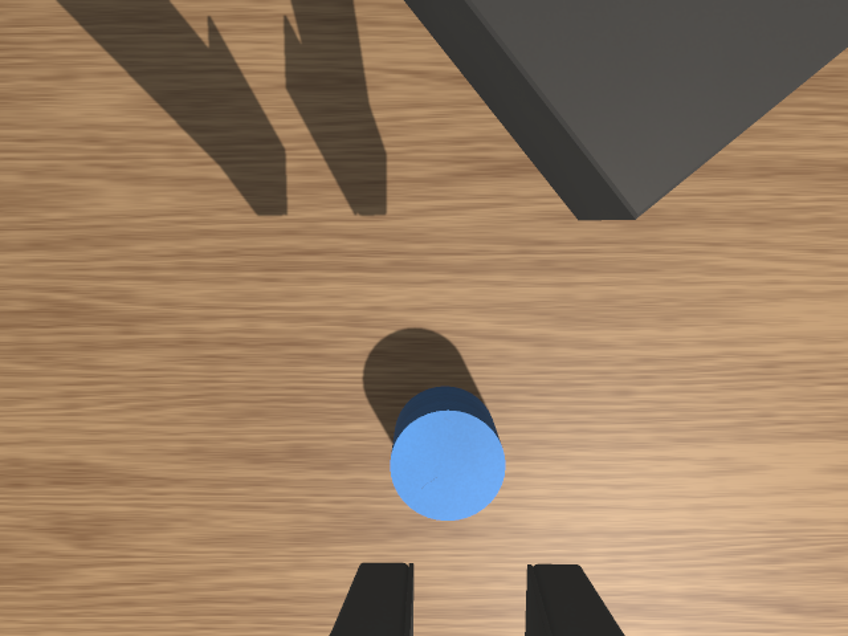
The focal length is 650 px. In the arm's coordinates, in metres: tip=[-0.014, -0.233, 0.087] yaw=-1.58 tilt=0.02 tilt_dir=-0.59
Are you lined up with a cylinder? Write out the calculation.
Cylinder: at (447, 455)
Spot straight below the gripper: (451, 453)
Offset right in the image ≈ -0.001 m
Offset up in the image ≈ 0.000 m
Image right, in the arm's axes = (cos(yaw), sin(yaw)) = (cos(-1.58), sin(-1.58)) = (-0.009, -1.000)
Image up, in the arm's axes = (-sin(yaw), cos(yaw)) = (1.000, -0.009)
Move = offset right × image right + offset up × image up = -0.001 × (-0.009, -1.000) + 0.000 × (1.000, -0.009) = (0.000, 0.001) m
Target = tip + move = (-0.014, -0.233) + (0.000, 0.001) = (-0.014, -0.232) m
Distance to move = √(0.000² + 0.001²) = 0.001 m
Lined up (within 0.02 m)? 0.001 < 0.02, so yes
